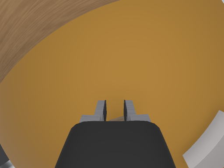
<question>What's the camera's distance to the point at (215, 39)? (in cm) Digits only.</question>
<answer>11.6</answer>
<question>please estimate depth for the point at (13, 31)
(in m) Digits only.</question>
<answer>0.217</answer>
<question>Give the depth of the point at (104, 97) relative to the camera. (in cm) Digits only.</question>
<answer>16.8</answer>
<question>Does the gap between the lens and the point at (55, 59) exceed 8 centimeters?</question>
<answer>Yes.</answer>
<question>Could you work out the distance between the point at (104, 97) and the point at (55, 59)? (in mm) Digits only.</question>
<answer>124</answer>
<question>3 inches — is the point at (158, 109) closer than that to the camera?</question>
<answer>No.</answer>
